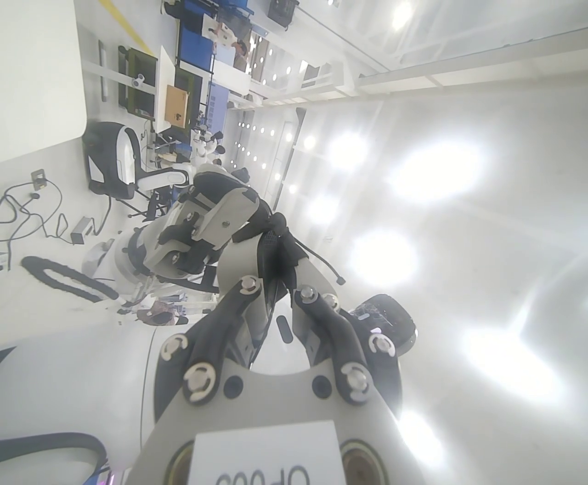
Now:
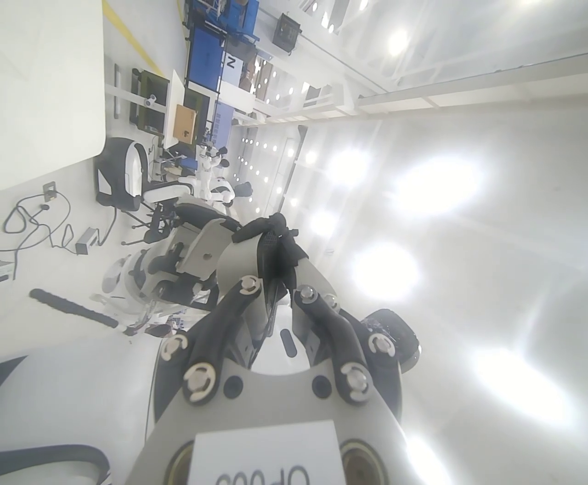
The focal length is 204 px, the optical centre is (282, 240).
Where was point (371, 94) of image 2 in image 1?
[373, 73]
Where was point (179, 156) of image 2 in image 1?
[173, 142]
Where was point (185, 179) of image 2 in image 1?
[180, 166]
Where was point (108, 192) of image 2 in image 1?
[100, 180]
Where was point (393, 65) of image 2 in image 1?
[396, 41]
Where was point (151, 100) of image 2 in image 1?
[139, 80]
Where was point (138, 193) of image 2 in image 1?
[132, 180]
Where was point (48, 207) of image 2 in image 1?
[38, 196]
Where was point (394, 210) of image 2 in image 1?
[393, 196]
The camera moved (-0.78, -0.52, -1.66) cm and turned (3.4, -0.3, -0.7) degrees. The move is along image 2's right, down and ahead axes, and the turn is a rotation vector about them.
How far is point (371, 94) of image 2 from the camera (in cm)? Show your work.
Match in image 1: (373, 73)
Lens distortion: small
With the camera's turn undone = (373, 73) rotated by (-3.4, 0.3, 0.7) degrees = (372, 93)
Shift in x = 372 − 371 = 1 px, too small to triangulate
Estimated depth ≈ 540.8 cm
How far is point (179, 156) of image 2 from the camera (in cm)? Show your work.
Match in image 1: (173, 142)
Lens distortion: small
With the camera's turn undone = (173, 142) rotated by (-3.4, 0.3, 0.7) degrees = (178, 155)
Shift in x = 178 − 179 = -1 px, too small to triangulate
Estimated depth ≈ 341.8 cm
